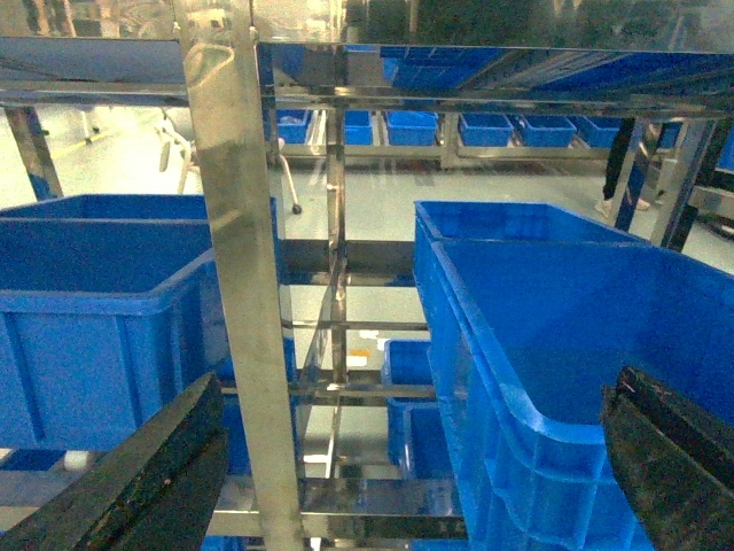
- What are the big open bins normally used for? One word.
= Storage
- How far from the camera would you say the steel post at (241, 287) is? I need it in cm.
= 29.6
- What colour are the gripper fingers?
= Black or dark grey
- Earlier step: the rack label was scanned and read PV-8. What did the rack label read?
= PV-8
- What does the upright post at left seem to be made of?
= It seems to be made of shiny metal.
